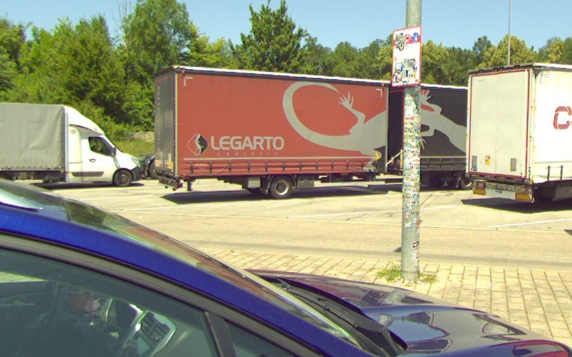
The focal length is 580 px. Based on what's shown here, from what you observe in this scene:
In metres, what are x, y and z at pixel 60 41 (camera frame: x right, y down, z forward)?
(-16.14, -9.50, 43.18)

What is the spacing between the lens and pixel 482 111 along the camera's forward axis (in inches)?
662

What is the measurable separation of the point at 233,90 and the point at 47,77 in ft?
84.5

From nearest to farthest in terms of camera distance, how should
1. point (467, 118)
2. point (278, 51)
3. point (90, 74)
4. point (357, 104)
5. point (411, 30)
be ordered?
1. point (411, 30)
2. point (467, 118)
3. point (357, 104)
4. point (90, 74)
5. point (278, 51)

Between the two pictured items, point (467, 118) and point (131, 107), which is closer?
point (467, 118)

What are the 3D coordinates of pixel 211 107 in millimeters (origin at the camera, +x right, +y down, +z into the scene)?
(-2252, -2101, 18029)

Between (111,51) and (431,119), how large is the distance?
3103 cm

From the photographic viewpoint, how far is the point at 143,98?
134 feet

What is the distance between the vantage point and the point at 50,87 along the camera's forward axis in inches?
1534

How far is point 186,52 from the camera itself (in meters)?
42.5

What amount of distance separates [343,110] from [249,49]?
25451 mm

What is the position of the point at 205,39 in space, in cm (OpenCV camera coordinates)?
(-634, -1070, 4666)

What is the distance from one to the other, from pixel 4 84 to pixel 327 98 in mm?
28297

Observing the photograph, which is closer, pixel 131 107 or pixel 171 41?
pixel 131 107

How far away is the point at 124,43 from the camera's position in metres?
45.9

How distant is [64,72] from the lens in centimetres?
3806

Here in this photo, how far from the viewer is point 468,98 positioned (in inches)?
678

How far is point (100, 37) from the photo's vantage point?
1511 inches

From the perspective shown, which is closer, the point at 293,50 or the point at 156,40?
the point at 156,40

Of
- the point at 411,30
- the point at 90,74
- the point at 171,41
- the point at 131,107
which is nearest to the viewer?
the point at 411,30

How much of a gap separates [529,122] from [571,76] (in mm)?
5008

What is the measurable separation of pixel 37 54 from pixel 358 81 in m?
33.2

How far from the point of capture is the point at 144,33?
41.0 m
